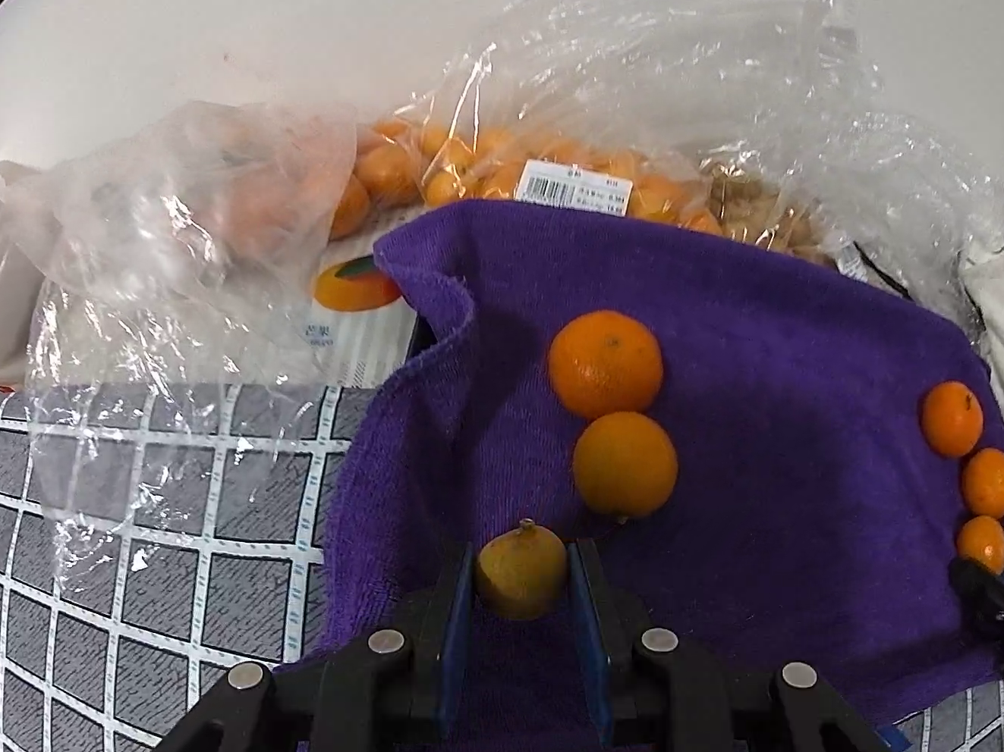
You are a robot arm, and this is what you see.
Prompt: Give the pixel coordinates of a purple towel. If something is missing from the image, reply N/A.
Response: [756, 378]

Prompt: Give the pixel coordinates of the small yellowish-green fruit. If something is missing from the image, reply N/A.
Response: [520, 571]

